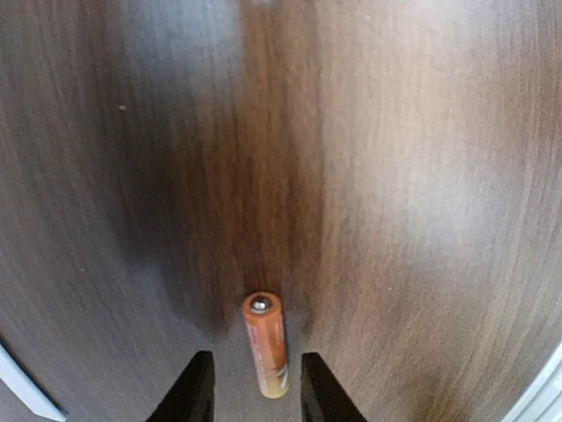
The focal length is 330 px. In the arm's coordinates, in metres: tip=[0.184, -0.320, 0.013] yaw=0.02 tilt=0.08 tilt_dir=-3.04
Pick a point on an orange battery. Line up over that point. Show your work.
Orange battery: pixel (261, 307)
Spot straight below the gripper: (259, 353)
Offset right in the image ~ 0.000 m
Offset up in the image ~ 0.020 m
Image right, in the arm's axes = (cos(yaw), sin(yaw)) = (cos(0.02), sin(0.02)) = (1.000, 0.020)
Image up, in the arm's axes = (-sin(yaw), cos(yaw)) = (-0.020, 1.000)
Move = offset right * image right + offset up * image up = 0.000 * (1.000, 0.020) + 0.020 * (-0.020, 1.000) = (0.000, 0.020) m
Target = tip + move = (0.184, -0.320) + (0.000, 0.020) = (0.184, -0.300) m
Distance to move = sqrt(0.000**2 + 0.020**2) = 0.02000 m
Lined up before moving (within 0.02 m)? 0.02000 >= 0.02, so no
